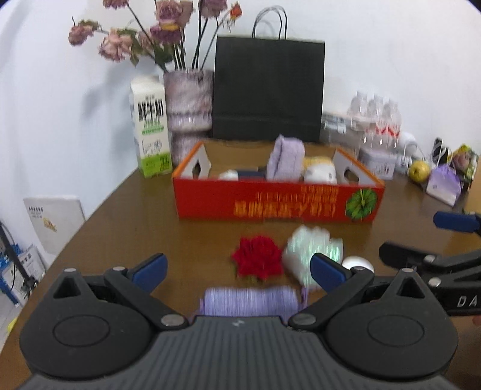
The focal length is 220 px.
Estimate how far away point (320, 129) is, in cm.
48.8
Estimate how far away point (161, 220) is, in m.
0.338
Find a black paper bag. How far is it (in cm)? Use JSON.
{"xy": [268, 83], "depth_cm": 45.8}
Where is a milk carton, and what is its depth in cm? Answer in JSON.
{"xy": [147, 92], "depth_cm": 41.5}
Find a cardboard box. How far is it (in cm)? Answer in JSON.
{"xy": [203, 196], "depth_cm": 31.5}
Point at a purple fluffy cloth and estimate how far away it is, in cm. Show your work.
Location: (284, 165)
Endpoints: (269, 156), (302, 161)
Span in the image = √((302 - 269)² + (161 - 156)²) = 33 px
Actual span ≈ 6.3 cm
Depth = focal length · actual span / span in the image = 220 · 6.3 / 33 = 42.0 cm
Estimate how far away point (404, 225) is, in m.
0.325
